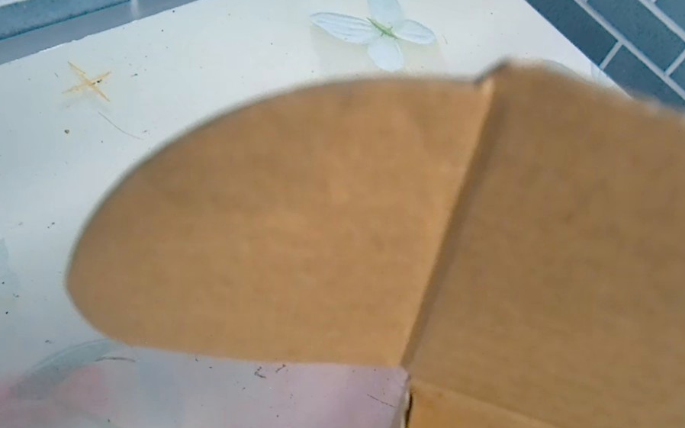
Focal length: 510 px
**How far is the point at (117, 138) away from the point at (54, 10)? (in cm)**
roughly 11.2 centimetres

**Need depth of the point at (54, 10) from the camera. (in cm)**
roughly 39.1 centimetres

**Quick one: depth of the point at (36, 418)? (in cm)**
roughly 23.7 centimetres

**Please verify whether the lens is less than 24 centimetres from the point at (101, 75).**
no

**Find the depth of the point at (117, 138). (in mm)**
roughly 340 millimetres

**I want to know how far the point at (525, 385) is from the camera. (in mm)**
roughly 67 millimetres

